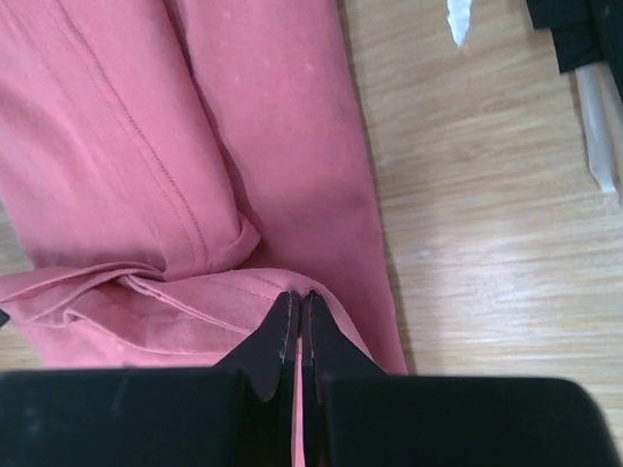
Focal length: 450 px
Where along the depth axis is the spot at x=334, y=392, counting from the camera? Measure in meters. It's about 0.035 m away.
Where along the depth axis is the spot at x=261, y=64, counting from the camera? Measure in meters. It's about 0.175 m away.
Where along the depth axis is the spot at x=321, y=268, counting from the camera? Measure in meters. It's about 0.198 m away.
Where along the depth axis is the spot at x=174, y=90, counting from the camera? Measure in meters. It's about 0.192 m away.
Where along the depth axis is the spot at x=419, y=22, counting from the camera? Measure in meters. It's about 0.157 m away.
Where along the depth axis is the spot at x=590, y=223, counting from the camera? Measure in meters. It's about 0.158 m away.
